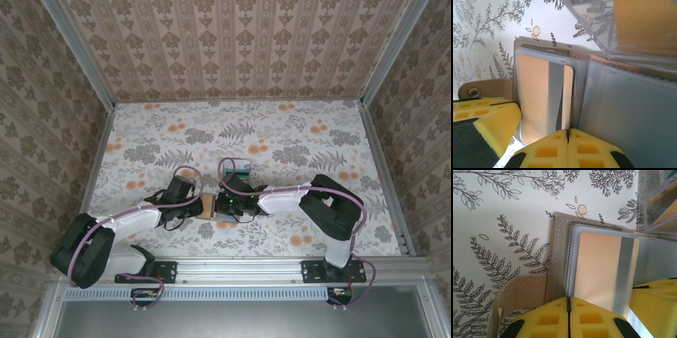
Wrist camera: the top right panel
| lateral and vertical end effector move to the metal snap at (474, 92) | 87 mm left, 10 mm up |
